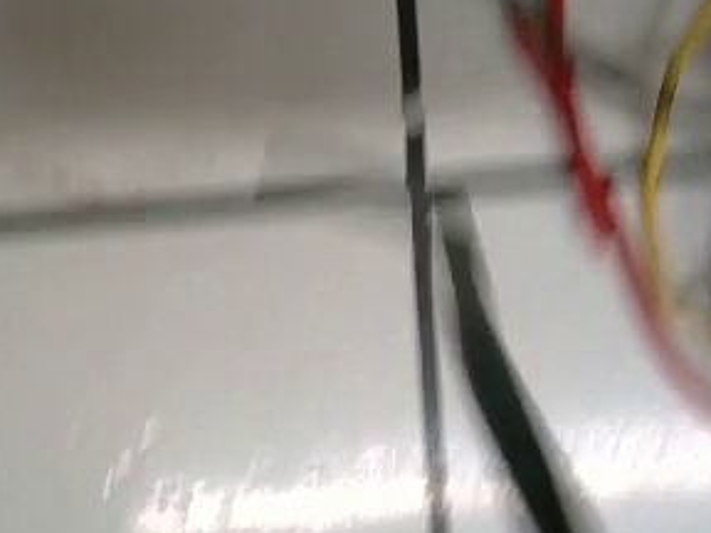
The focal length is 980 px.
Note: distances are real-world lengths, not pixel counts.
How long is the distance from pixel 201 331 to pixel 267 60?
0.055 m

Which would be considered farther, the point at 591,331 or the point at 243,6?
the point at 591,331

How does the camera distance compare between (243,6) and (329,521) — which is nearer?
(243,6)

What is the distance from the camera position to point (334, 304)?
195 millimetres

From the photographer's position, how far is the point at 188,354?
19.4 centimetres

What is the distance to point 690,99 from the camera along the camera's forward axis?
194mm

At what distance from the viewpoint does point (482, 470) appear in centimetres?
20.6

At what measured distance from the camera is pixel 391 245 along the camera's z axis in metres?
0.194

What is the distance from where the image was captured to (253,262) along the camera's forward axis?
0.628ft

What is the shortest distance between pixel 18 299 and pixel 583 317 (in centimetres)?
11.2

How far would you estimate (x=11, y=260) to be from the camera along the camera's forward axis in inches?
7.31

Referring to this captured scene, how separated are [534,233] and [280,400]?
60 millimetres

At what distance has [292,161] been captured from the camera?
18.8 centimetres

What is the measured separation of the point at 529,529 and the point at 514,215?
0.216 feet

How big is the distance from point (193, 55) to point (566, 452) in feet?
0.360

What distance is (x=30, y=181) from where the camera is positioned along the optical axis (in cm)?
18.3

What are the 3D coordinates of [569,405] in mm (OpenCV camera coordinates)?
(43, 28, 205)

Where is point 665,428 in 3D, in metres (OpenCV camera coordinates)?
(0.063, 0.033, 0.208)

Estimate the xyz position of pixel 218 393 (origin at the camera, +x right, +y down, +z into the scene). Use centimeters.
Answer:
(-2.8, 2.5, 19.6)

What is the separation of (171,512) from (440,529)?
5.5 cm
